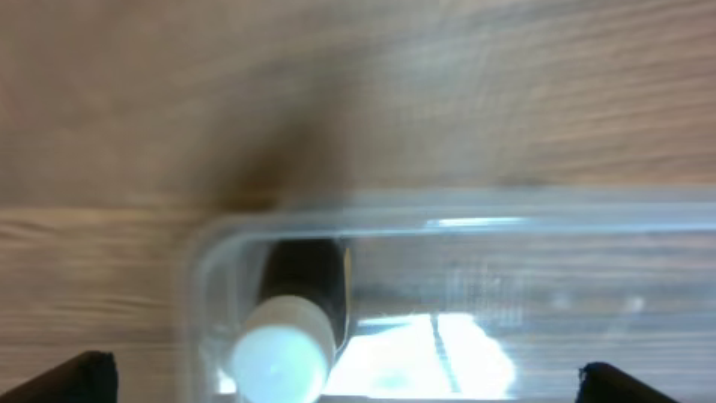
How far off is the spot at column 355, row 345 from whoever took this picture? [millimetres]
259

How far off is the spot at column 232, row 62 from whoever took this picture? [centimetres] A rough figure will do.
23

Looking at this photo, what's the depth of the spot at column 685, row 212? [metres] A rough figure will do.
0.25

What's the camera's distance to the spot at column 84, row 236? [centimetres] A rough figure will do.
25

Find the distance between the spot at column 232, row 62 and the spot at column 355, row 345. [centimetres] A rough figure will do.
16

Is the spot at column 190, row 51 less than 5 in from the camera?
No

